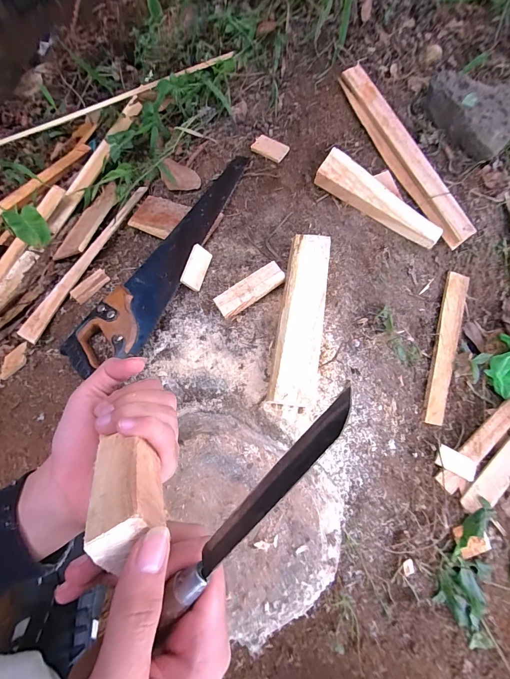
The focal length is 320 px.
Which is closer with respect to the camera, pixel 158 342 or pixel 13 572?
pixel 13 572

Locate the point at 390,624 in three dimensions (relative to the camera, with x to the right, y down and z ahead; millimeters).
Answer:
(213, 449, 501)

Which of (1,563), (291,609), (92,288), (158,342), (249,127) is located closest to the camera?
(1,563)

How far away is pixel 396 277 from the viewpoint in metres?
0.575

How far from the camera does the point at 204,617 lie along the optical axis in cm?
15.1

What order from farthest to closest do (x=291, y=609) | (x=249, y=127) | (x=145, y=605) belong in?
(x=249, y=127) → (x=291, y=609) → (x=145, y=605)

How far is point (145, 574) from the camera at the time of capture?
0.144 m

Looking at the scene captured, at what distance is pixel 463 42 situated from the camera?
2.099ft

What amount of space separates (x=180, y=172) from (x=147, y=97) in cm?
33.9

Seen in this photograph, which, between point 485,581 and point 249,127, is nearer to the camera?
point 485,581

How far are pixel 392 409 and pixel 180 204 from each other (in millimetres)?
555

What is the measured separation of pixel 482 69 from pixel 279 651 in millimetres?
1069

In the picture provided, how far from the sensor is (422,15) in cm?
63.9

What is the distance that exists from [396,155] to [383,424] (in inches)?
19.54

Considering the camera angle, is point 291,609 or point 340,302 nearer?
point 291,609

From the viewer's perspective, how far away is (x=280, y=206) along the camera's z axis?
597 mm

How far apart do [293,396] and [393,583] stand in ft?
1.150

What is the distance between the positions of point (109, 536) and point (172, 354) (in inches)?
14.67

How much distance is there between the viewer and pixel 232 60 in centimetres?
68.4

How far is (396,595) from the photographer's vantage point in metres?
0.506

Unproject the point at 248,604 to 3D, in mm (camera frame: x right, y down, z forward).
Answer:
(-6, 247, 297)

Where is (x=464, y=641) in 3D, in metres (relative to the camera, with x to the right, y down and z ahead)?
(0.345, 0.497, 0.525)

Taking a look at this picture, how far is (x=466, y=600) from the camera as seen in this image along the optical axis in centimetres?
51.8
